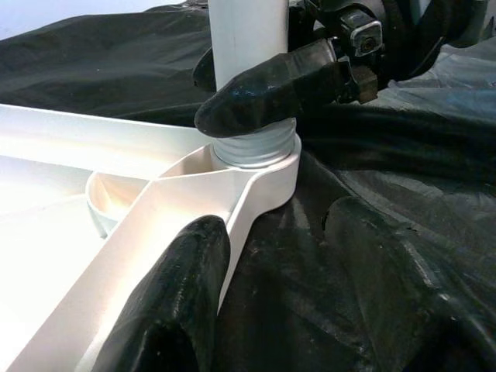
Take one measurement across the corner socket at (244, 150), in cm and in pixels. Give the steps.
Physical span ≈ 4.7 cm
Opposite edges: (213, 159), (294, 138)
Span in pixels = sqrt((294 - 213)^2 + (159 - 138)^2) = 84 px
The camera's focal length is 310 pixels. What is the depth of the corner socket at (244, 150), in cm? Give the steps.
Depth = focal length * physical span / span in pixels = 310 * 4.7 / 84 = 17.3 cm
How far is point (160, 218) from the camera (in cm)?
15.9
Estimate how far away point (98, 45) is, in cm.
38.3
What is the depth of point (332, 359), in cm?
12.1
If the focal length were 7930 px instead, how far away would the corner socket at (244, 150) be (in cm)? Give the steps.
Depth = focal length * physical span / span in pixels = 7930 * 4.7 / 84 = 443.7 cm
